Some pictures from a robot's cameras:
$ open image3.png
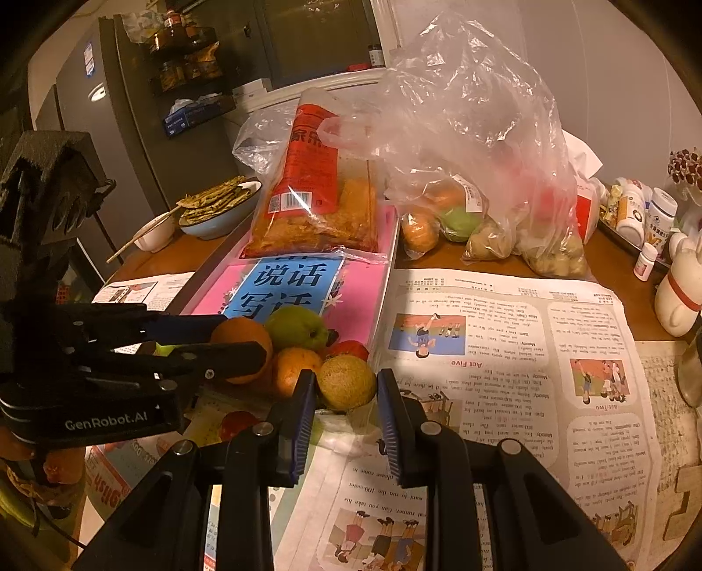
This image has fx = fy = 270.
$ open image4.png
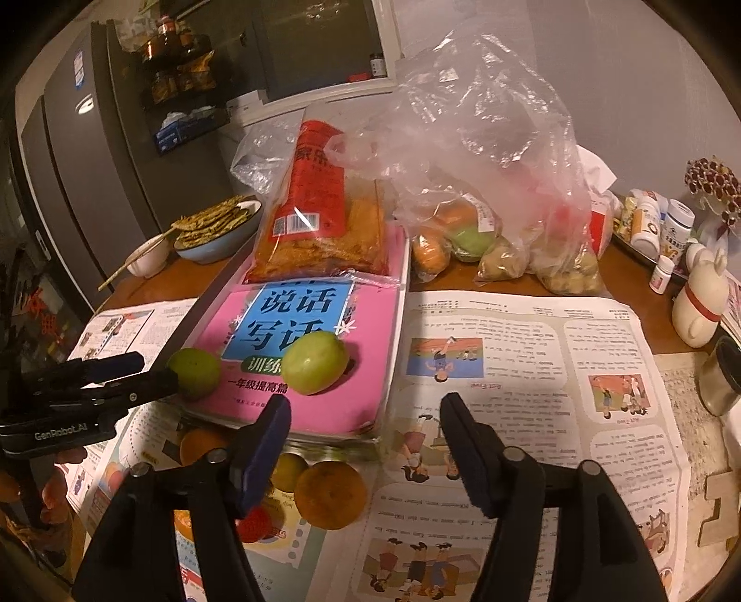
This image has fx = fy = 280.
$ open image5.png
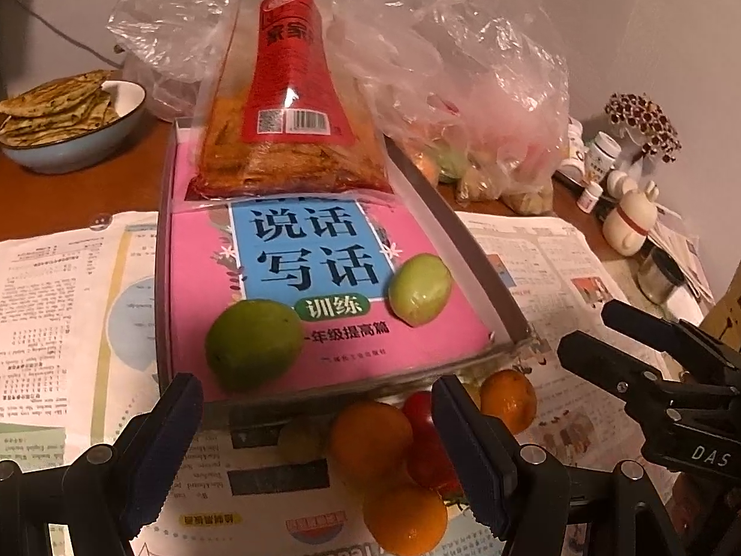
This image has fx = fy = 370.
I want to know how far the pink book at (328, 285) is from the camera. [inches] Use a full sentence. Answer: Seen from the camera, the pink book at (328, 285) lies at a depth of 10.0 inches.
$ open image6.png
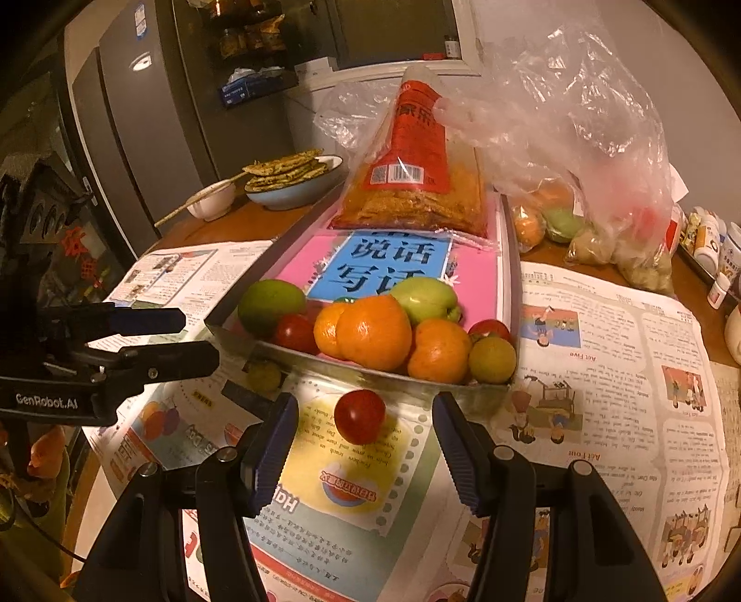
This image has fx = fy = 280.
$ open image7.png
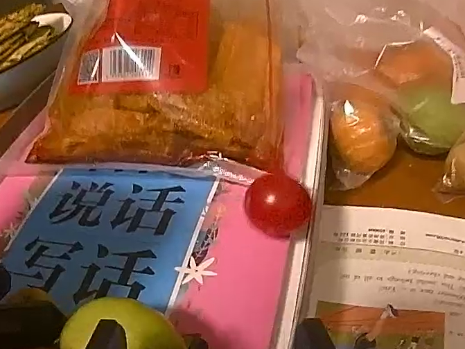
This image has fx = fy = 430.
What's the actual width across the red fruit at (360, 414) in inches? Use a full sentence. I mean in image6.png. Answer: To grasp the red fruit at (360, 414), the gripper must open about 1.1 inches.
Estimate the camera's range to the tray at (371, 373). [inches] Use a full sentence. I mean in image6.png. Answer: The distance from the camera to the tray at (371, 373) comes out to 5.8 inches.
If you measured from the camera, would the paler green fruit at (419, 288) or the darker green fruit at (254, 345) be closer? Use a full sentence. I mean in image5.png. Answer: Between the paler green fruit at (419, 288) and the darker green fruit at (254, 345), the lens is nearest to the darker green fruit.
